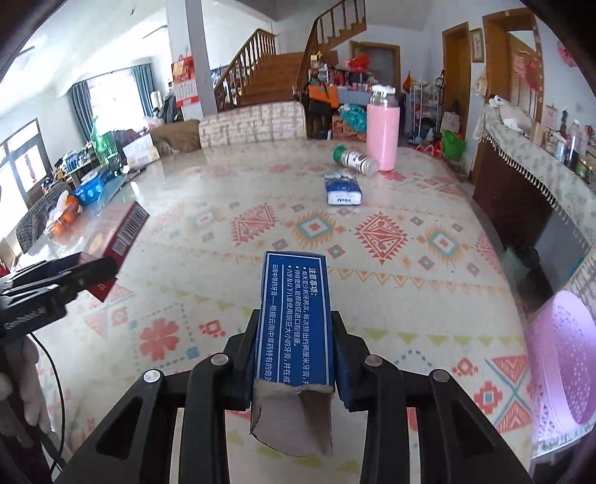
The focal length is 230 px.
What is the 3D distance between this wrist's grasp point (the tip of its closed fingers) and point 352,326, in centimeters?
9.5

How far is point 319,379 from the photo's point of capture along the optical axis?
0.253 feet

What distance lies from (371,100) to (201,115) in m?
2.77

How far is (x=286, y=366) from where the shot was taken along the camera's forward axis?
81 mm

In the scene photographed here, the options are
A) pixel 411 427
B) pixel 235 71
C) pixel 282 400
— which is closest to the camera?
pixel 282 400

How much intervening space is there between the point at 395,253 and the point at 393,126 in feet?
0.94

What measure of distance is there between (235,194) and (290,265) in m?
0.34

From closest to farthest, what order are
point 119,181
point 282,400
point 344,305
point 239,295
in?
point 282,400
point 344,305
point 239,295
point 119,181

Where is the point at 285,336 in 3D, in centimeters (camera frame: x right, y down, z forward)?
(-0.4, 3.3, 9.0)

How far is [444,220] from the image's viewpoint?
0.30 metres

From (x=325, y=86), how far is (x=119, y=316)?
2.92 m

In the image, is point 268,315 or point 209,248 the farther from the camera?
point 209,248

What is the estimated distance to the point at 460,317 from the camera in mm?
187

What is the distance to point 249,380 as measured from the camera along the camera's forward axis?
0.07 metres

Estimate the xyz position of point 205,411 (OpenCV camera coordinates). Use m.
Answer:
(-0.024, 0.043, 0.049)

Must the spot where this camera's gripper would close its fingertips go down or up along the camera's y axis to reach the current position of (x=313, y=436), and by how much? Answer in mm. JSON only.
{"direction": "down", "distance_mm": 32}

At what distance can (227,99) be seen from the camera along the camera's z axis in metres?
2.98

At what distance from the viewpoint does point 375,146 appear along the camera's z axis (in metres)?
0.41

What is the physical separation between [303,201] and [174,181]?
0.39m

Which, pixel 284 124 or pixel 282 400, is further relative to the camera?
pixel 284 124

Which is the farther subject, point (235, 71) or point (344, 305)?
point (235, 71)

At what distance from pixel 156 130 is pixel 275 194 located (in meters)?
0.83

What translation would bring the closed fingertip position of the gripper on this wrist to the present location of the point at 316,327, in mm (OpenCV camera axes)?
(8, -7, -35)

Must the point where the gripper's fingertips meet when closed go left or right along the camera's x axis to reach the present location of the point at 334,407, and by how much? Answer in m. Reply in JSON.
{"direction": "right", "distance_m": 0.031}

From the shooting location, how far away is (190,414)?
4.7 cm

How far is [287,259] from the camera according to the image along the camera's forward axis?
121 millimetres

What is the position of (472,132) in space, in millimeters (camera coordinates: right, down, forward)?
(2160, -1510, 1819)
